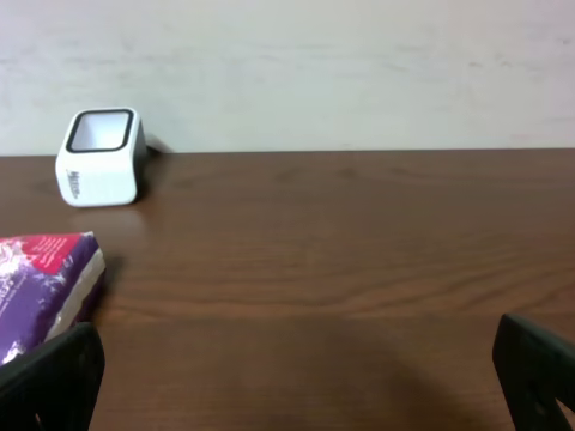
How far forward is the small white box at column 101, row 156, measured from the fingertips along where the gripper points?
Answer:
The small white box at column 101, row 156 is 36.2 cm ahead.
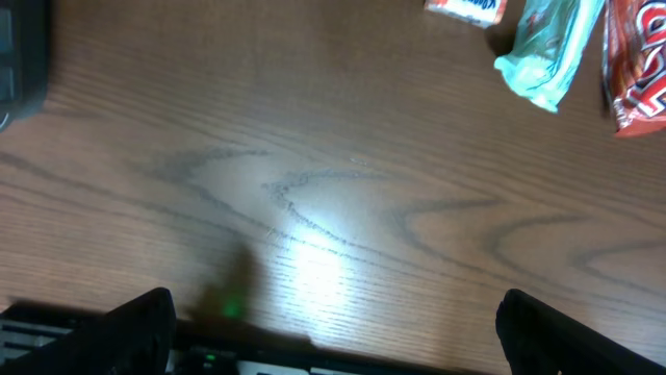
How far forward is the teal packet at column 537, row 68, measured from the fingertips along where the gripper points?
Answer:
The teal packet at column 537, row 68 is 18.3 cm ahead.
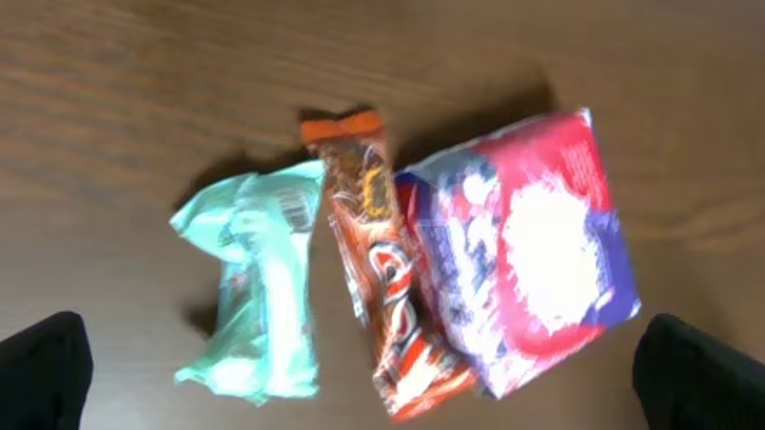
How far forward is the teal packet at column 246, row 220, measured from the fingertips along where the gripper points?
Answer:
The teal packet at column 246, row 220 is 15.4 cm ahead.
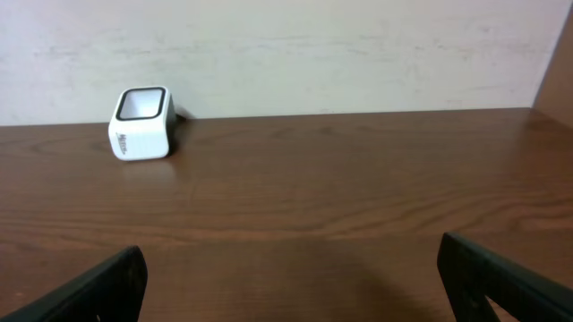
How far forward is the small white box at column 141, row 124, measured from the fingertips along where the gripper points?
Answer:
The small white box at column 141, row 124 is 35.7 cm ahead.
